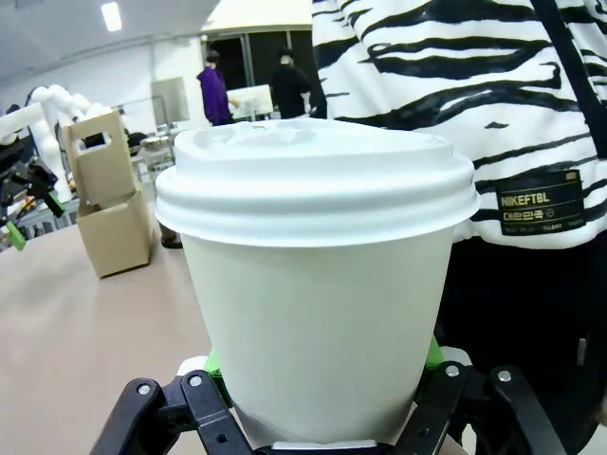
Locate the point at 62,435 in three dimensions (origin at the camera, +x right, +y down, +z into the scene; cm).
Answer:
(-18.8, 15.6, 18.8)

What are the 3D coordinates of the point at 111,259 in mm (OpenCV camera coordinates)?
(-270, 34, 435)

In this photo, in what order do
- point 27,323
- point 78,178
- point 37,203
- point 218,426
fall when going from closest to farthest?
point 218,426 < point 27,323 < point 78,178 < point 37,203

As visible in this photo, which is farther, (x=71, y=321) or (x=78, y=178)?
(x=78, y=178)

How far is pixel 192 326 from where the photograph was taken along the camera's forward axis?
1.048 feet

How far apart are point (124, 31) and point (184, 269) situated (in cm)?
545.8

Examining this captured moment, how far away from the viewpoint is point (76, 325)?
1.087ft

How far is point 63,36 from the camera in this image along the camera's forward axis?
322.3cm

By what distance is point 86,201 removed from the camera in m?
0.47

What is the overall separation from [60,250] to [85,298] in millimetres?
277

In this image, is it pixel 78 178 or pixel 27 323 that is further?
pixel 78 178

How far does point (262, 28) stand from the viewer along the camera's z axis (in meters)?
5.57

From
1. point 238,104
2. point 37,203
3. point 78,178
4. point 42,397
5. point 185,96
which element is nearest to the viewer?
point 42,397

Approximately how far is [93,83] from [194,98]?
6.307 ft

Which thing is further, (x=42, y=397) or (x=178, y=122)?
(x=178, y=122)

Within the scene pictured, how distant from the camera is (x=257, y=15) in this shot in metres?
5.37

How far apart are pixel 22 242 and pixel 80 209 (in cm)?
10.9

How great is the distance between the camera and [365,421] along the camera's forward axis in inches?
3.46

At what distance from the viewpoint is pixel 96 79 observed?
4.85 meters

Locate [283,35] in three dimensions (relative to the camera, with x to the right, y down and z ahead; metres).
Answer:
(-0.394, -3.838, 5.876)

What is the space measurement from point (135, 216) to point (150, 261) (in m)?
0.07

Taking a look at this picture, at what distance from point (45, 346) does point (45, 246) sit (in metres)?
0.43

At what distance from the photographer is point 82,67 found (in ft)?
15.32
